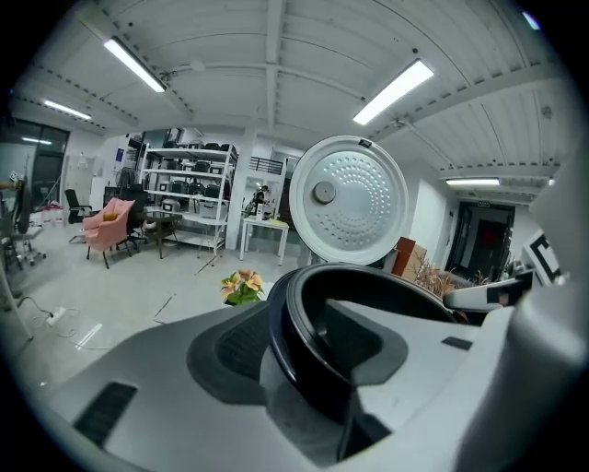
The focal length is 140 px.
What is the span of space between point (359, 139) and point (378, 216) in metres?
0.166

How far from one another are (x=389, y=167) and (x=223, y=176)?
8.122ft

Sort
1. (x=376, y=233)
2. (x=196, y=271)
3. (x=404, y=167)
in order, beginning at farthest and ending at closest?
(x=404, y=167) → (x=196, y=271) → (x=376, y=233)

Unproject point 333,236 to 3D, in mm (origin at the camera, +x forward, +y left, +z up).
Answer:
(272, -72, -4)

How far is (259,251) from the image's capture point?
9.580 ft

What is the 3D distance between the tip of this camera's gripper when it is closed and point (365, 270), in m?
0.100

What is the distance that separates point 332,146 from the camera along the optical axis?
24.1cm

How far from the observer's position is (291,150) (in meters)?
6.810

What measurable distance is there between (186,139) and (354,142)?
26.515 feet

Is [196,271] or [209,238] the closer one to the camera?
[196,271]

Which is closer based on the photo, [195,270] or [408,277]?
[195,270]

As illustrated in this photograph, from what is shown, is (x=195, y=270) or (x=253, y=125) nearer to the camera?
(x=195, y=270)

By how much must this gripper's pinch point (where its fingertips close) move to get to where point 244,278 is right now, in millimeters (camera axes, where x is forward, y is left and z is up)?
(190, 130, -48)

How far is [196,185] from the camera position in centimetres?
215.7

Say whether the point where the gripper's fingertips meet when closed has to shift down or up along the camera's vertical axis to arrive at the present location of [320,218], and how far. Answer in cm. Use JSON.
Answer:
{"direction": "up", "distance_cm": 8.5}

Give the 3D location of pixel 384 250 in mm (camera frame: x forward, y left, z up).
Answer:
(271, -186, -34)

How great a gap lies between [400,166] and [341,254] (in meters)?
4.017

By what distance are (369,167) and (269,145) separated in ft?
25.683

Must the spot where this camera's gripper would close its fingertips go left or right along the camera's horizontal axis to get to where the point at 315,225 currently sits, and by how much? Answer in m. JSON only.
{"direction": "right", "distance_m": 0.026}

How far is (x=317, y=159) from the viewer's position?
24.6 cm

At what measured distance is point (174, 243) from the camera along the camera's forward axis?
2.170m

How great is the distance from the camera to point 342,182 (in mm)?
261

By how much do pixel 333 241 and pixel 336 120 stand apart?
2.857 meters

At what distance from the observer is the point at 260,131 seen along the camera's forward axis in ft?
8.077

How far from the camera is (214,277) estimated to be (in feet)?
5.278

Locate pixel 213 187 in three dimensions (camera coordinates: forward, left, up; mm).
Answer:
(2150, 1473, 820)

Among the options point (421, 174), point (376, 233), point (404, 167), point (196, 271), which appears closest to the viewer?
point (376, 233)
